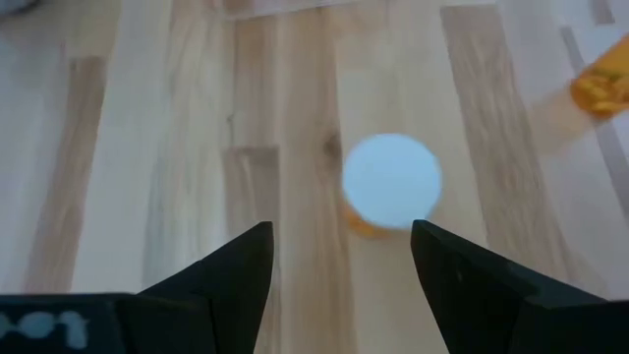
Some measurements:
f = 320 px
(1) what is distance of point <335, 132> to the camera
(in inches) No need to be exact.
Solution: roughly 9 inches
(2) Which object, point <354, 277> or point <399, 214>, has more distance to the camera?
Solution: point <354, 277>
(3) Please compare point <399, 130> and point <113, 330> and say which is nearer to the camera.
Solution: point <113, 330>
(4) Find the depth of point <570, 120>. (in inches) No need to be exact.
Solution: roughly 9 inches
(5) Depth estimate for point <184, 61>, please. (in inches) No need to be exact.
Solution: roughly 10 inches
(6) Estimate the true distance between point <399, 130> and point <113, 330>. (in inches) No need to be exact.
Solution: roughly 9 inches
